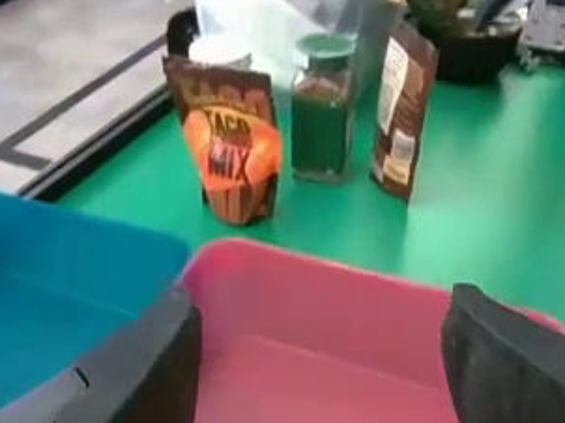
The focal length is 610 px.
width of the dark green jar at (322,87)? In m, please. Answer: approximately 0.045 metres
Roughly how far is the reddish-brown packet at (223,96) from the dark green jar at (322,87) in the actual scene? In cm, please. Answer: approximately 8.0 centimetres
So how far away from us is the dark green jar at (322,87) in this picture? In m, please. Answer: approximately 0.436 metres
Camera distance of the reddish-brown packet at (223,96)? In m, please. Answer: approximately 0.397 metres
